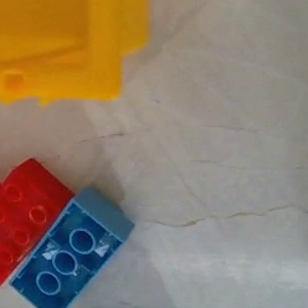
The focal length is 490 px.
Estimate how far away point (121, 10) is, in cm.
14.6
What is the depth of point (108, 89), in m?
0.148
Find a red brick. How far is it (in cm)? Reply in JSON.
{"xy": [12, 219], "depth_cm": 24.3}
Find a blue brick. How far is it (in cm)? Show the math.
Location: (71, 252)
Opposite edges: (47, 232), (96, 274)
Size in pixels = √((96 - 47)² + (274 - 232)²) = 65 px
True size ≈ 3.1 cm
Depth = focal length · true size / size in pixels = 490 · 3.1 / 65 = 23.4 cm
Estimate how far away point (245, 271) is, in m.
0.229
